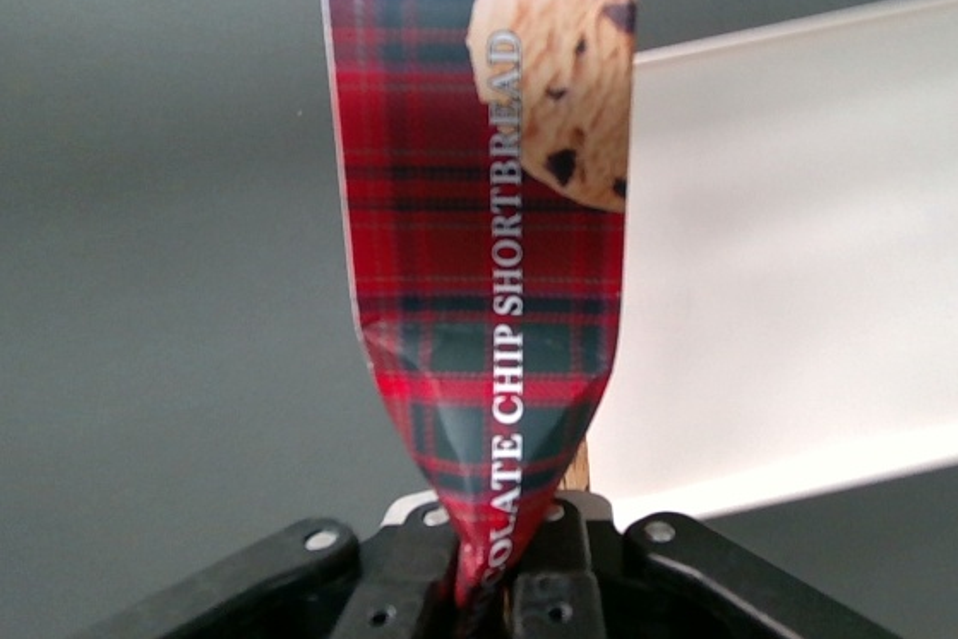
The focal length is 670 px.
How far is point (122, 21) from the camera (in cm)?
36.0
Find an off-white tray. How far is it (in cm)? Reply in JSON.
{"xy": [856, 250], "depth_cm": 38.7}
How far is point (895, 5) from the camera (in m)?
0.37
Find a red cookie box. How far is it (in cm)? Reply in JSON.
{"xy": [490, 281], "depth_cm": 10.7}
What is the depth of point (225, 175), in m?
0.37
